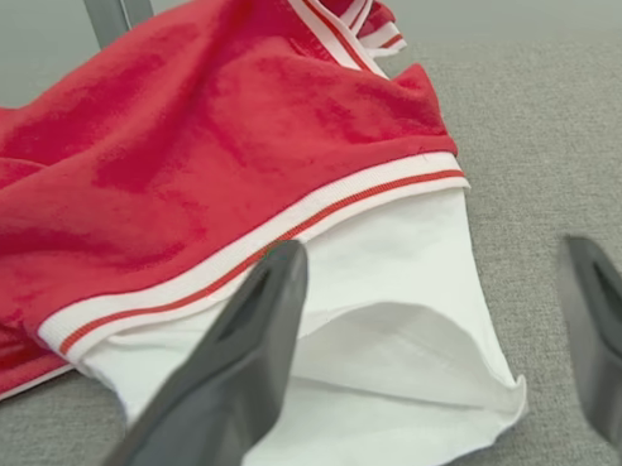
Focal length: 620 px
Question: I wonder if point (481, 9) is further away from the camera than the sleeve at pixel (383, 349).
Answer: yes

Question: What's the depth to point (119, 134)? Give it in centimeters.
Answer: 24.8 cm

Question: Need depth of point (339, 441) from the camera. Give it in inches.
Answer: 7.3 in

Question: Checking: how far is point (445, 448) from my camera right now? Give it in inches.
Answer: 6.8 in

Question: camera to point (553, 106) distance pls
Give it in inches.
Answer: 12.9 in

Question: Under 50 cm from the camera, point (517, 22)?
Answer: no

